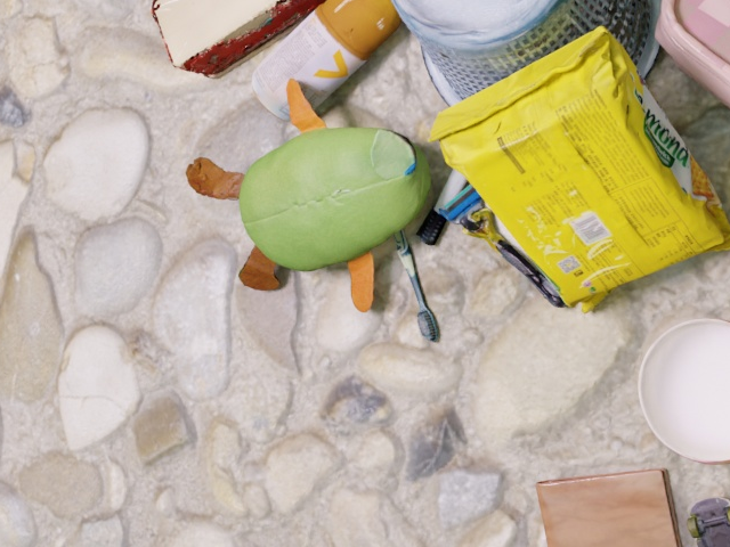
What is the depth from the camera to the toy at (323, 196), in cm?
96.8
